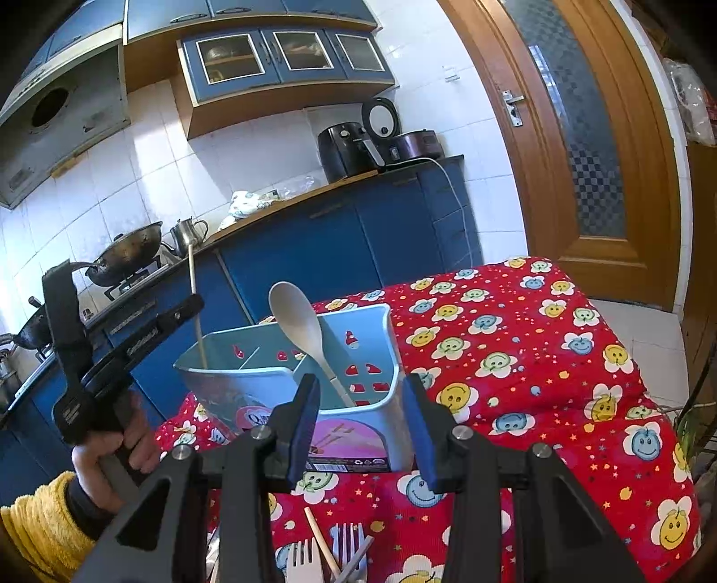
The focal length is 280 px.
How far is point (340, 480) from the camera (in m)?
0.182
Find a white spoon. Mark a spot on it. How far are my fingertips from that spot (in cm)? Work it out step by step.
Where the fingertips would meet: at (361, 387), depth ≈ 12.9 cm
White spoon: at (292, 310), depth ≈ 19.5 cm
Forward = object depth − fingertip depth = 19.5 − 12.9 = 6.6 cm
Right of the fingertips ≈ -5.0 cm
Down from the fingertips ≈ -3.7 cm
Straight-line distance = √(forward² + right² + down²) = √(6.6² + (-5.0)² + (-3.7)²) = 9.1 cm
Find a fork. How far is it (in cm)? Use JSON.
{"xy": [337, 535], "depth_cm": 13.5}
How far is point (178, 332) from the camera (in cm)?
59.6
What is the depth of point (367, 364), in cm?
21.1
